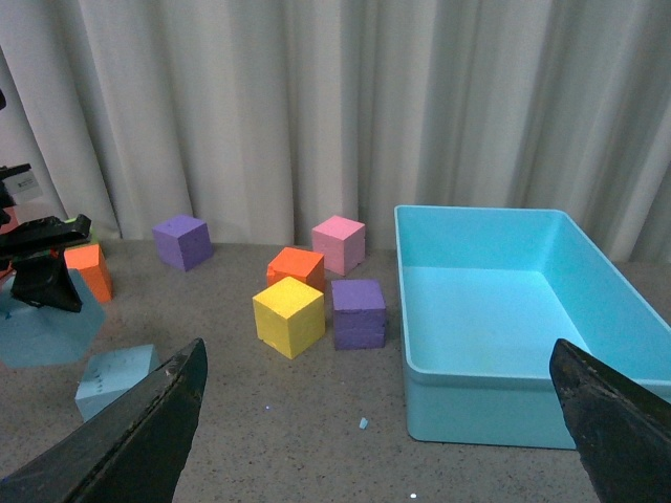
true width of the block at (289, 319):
3.7 inches
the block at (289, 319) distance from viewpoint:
17.8 inches
